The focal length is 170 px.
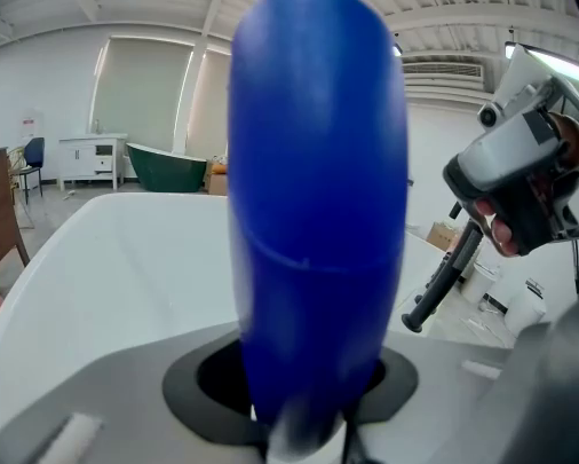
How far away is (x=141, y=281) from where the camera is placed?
0.49 meters

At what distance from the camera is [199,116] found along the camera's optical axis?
2.61m

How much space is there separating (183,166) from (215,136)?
3.615 ft

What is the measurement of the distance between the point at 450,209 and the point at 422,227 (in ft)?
1.84

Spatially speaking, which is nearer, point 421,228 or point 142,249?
point 142,249

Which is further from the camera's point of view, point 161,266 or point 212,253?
point 212,253

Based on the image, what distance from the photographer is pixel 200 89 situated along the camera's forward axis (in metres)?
2.39

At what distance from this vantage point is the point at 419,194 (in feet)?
8.47

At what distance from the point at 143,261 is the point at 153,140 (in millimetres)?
3088

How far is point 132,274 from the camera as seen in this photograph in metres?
0.45

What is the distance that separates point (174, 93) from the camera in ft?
7.10

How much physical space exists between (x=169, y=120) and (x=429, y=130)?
4.51 metres

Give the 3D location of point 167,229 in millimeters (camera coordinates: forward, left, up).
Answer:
(562, 451, 10)

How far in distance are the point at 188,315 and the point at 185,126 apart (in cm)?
325.3

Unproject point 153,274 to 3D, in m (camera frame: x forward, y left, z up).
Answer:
(0.543, 0.513, -0.158)

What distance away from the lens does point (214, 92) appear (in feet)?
8.30

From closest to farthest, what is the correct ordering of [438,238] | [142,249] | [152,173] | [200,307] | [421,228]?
1. [142,249]
2. [200,307]
3. [438,238]
4. [152,173]
5. [421,228]

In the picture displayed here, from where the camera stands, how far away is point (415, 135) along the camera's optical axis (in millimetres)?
2481

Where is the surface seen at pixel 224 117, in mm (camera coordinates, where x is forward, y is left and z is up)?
(2847, 1233, 2196)

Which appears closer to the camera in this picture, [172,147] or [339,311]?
[339,311]

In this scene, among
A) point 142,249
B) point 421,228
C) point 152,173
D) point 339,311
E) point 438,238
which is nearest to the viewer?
point 339,311

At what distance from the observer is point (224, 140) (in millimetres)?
3054

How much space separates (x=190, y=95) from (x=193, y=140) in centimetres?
81.2
